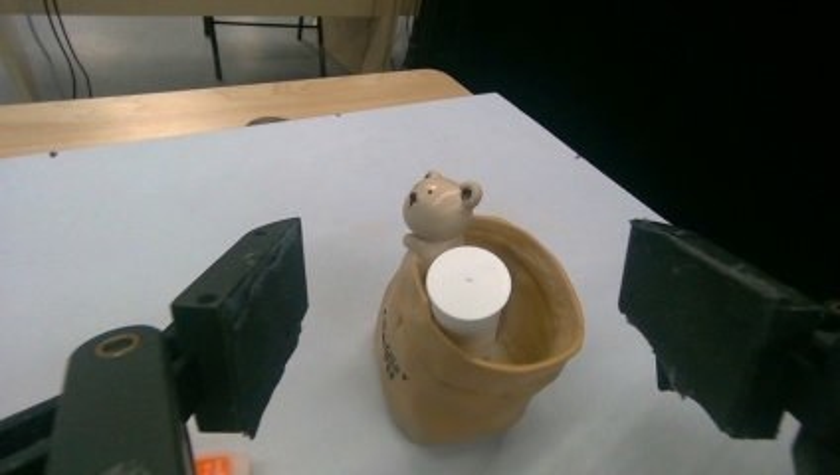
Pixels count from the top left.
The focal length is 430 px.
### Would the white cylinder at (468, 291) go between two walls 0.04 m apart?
yes

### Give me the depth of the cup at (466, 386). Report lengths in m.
0.150 m

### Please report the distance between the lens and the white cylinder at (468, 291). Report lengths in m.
0.136 m

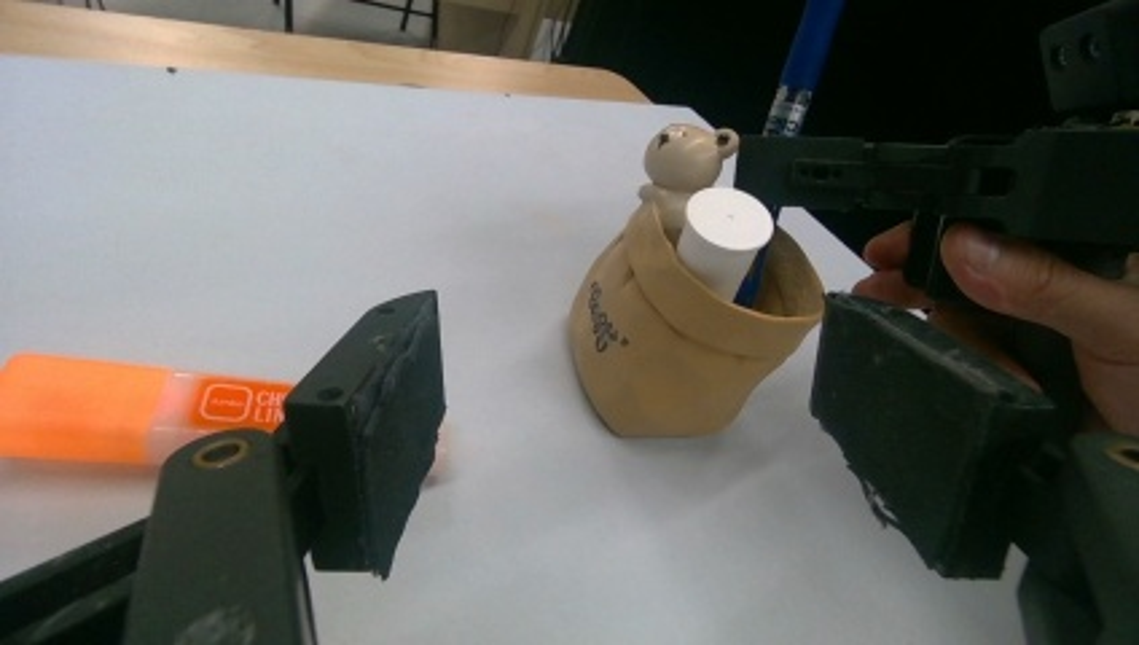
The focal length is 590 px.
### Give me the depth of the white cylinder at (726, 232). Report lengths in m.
0.174 m

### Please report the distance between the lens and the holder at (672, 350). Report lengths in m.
0.196 m

